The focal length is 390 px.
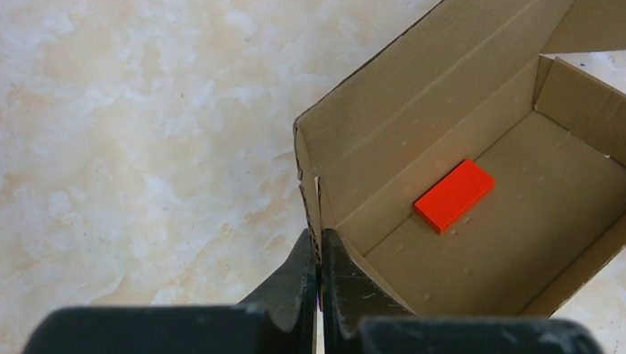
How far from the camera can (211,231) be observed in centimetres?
26.0

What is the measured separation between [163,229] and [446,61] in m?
0.200

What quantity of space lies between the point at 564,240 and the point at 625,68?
163 millimetres

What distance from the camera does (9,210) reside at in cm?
25.5

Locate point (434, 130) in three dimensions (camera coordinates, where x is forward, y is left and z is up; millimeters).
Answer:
(206, -64, 25)

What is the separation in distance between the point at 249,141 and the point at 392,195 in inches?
4.22

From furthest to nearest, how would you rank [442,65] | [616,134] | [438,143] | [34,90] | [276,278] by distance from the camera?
[34,90] > [616,134] > [438,143] > [442,65] > [276,278]

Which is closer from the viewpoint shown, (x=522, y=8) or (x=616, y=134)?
(x=522, y=8)

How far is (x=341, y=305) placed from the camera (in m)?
0.077

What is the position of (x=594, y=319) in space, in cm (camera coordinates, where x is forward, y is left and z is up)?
(26.3, -19.7, -10.0)

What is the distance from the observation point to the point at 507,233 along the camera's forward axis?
0.833 ft

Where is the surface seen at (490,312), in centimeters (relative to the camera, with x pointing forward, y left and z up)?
(24.0, -11.2, -8.5)

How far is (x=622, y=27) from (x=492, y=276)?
0.156m

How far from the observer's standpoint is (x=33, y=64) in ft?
0.906

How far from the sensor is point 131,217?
0.259 m

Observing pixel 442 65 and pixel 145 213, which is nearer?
pixel 442 65

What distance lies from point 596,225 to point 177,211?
277 millimetres

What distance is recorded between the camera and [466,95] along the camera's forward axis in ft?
0.663

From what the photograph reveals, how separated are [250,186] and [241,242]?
38mm

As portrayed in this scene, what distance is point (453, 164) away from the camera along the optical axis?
25.7 centimetres

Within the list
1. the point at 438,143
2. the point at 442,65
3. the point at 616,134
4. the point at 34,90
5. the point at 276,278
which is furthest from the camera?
the point at 34,90

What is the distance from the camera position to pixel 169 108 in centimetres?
27.5

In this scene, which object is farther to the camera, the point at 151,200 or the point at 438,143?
the point at 151,200
